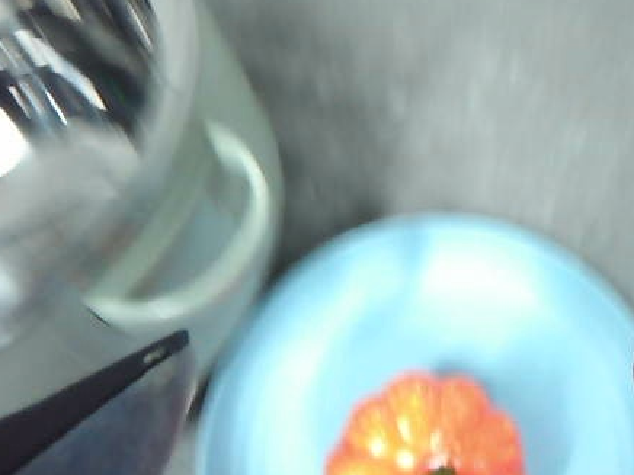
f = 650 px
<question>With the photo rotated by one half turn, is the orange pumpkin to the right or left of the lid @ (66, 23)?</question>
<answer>left</answer>
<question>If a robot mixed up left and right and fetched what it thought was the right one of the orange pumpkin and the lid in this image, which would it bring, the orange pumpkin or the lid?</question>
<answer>the lid</answer>
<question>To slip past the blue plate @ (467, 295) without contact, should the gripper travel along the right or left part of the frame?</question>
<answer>left</answer>
